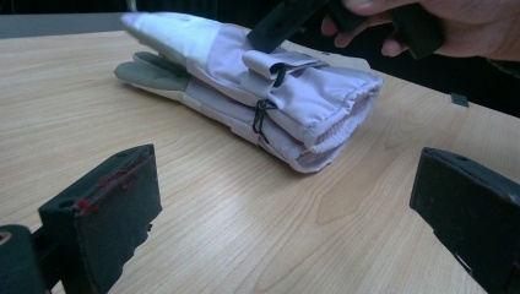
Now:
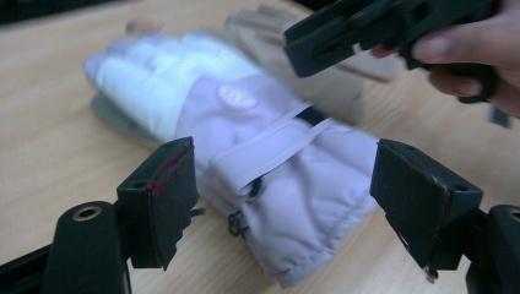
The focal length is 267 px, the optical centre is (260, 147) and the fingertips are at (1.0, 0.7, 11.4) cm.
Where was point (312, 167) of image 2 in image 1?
[321, 74]
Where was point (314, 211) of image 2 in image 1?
[329, 90]
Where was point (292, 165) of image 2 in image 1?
[305, 77]
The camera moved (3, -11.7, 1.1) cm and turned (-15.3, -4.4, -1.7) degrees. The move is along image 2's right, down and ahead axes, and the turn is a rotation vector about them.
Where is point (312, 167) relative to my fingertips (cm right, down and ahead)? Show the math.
In image 1: (321, 74)
Lens distortion: small
With the camera's turn undone = (321, 74) rotated by (15.3, 4.4, 1.7) degrees = (356, -11)
Disparity in y = -11 - 167 = -178 px
Pixels from centre = -11 - 147 = -158 px
Depth = (focal length * move down - pixels from centre * move ahead) / disparity = (267 * (-11.7) - (-158) * 1.1) / (-178) = (-3123.9 - (-173.8)) / (-178) = -2950.1 / (-178) = 16.6 cm
Right of the camera = (x - centre x) * depth / focal length = (312 - 260) * 16.6 / 267 = 3.2 cm
Down from the camera = (y - centre y) * depth / focal length = (167 - 147) * 16.6 / 267 = 1.2 cm
Offset = (right, down, depth) - fingertips = (3.2, 1.2, 16.6) - (1.0, 0.7, 11.4) = (2.2, 0.5, 5.2) cm
Is that point where the fingertips would close? no
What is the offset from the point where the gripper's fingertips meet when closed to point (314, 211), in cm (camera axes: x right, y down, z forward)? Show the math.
In image 1: (329, 90)
Lens distortion: small
With the camera's turn undone = (329, 90) rotated by (15.3, 4.4, 1.7) degrees = (363, 9)
Disparity in y = 9 - 211 = -202 px
Pixels from centre = 9 - 147 = -138 px
Depth = (focal length * move down - pixels from centre * move ahead) / disparity = (267 * (-11.7) - (-138) * 1.1) / (-202) = (-3123.9 - (-151.8)) / (-202) = -2972.1 / (-202) = 14.7 cm
Right of the camera = (x - centre x) * depth / focal length = (314 - 260) * 14.7 / 267 = 3.0 cm
Down from the camera = (y - centre y) * depth / focal length = (211 - 147) * 14.7 / 267 = 3.5 cm
Offset = (right, down, depth) - fingertips = (3.0, 3.5, 14.7) - (1.0, 0.7, 11.4) = (2.0, 2.8, 3.3) cm
Is that point where the fingertips would close? no
